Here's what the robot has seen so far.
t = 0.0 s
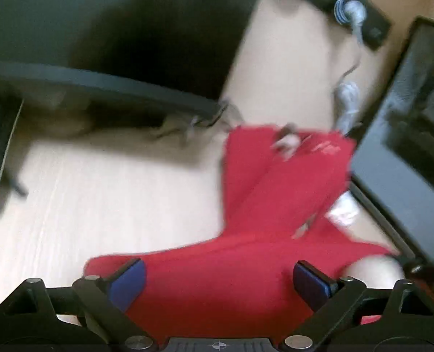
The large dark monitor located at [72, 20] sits 161 mm from the camera.
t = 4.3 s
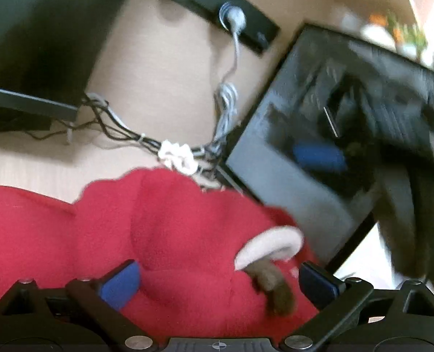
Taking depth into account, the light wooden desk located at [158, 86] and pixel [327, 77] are 338 mm apart.
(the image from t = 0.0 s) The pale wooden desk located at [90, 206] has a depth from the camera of 222 mm.
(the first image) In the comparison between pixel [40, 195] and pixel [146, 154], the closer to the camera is pixel [40, 195].
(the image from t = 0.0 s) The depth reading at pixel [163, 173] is 308 mm.
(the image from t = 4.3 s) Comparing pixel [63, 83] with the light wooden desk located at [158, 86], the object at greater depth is the light wooden desk located at [158, 86].
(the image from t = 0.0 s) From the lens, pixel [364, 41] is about 437 mm away.
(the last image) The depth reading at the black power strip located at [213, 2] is 445 mm.
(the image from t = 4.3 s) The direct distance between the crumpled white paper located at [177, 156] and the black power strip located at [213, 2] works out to 323 mm.
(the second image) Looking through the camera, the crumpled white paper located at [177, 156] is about 518 mm away.
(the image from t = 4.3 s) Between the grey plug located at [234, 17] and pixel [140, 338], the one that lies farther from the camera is the grey plug located at [234, 17].
